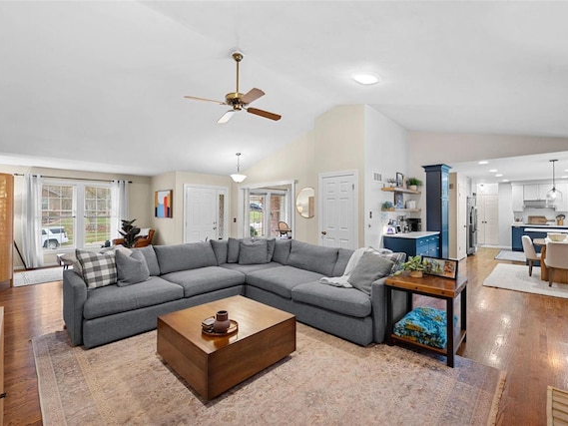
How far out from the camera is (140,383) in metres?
2.22

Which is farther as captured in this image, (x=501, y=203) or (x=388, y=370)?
(x=501, y=203)

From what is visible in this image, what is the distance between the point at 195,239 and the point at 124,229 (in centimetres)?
163

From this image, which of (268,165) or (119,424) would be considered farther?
(268,165)

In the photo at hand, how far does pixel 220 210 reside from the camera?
8.07 m

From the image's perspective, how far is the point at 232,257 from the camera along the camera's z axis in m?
4.54

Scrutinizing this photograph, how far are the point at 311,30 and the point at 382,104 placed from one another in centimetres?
238

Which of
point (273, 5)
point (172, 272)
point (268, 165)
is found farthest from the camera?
point (268, 165)

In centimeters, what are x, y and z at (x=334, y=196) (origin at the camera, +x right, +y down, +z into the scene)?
(93, -31, 524)

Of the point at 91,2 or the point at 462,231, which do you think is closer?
the point at 91,2

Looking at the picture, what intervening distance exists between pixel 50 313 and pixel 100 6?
351 centimetres

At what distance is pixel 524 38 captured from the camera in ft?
6.83

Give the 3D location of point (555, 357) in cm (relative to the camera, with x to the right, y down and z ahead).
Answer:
(243, 129, 254)

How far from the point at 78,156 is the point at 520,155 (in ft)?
26.4

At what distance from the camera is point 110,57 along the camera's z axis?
327 cm

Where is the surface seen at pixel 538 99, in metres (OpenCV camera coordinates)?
(2.87, -1.28, 3.20)

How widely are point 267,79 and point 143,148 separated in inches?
118

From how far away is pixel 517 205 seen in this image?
31.1ft

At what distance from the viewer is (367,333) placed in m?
2.71

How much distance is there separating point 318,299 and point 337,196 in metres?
2.55

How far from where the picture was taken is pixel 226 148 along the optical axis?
6282 millimetres

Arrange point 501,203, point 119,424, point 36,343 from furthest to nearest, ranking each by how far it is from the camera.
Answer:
1. point 501,203
2. point 36,343
3. point 119,424

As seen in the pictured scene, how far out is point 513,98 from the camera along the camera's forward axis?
328 centimetres
